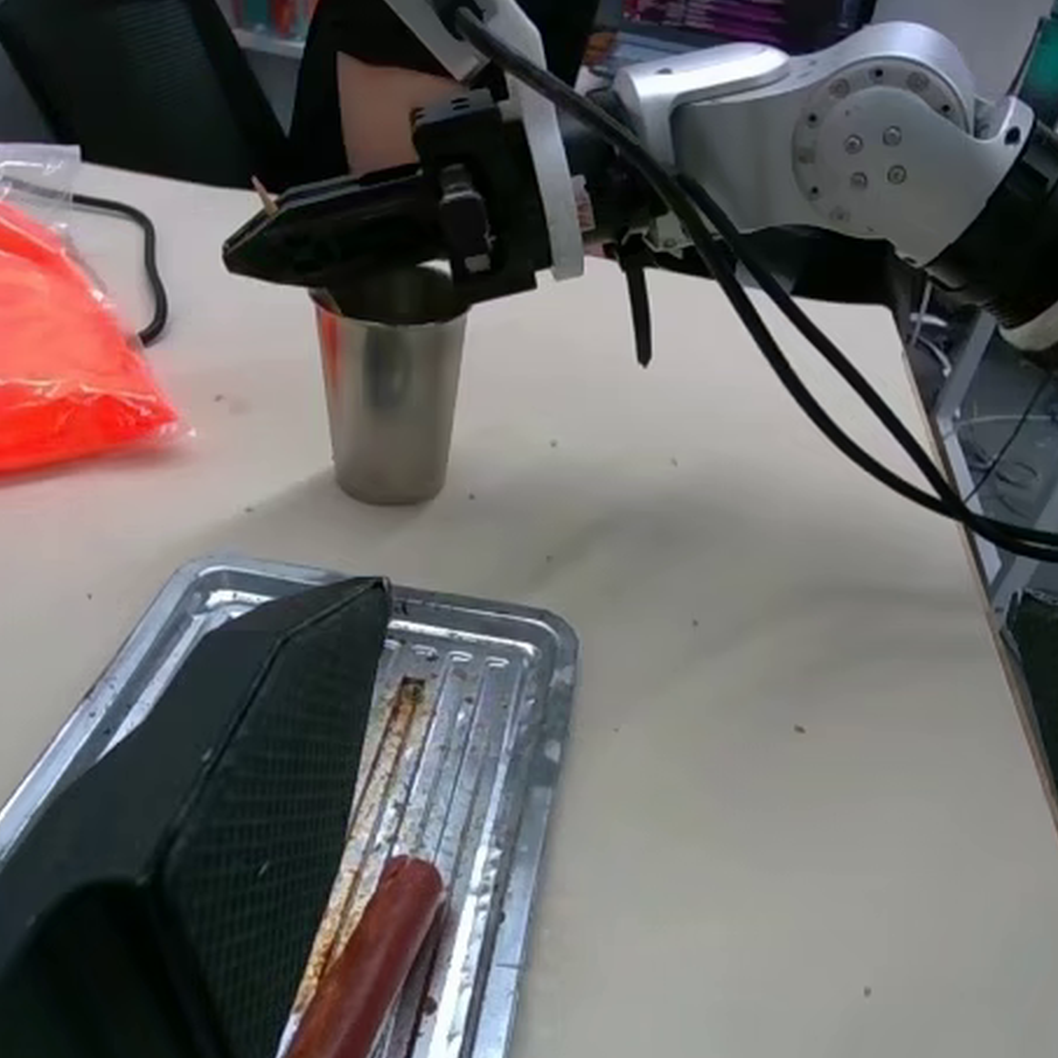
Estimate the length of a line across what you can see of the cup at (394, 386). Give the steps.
Real size ≈ 4.9 cm
Opposite edges: (327, 395), (457, 379)
Apparent size = √((457 - 327)² + (395 - 379)²) = 131 px
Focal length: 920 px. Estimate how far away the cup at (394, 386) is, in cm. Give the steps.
Depth = focal length · real size / apparent size = 920 · 4.9 / 131 = 34.4 cm
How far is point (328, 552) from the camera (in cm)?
34.3
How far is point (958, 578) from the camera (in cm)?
39.1
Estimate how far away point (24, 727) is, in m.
0.257
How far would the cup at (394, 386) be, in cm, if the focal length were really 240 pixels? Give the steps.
Depth = focal length · real size / apparent size = 240 · 4.9 / 131 = 9.0 cm
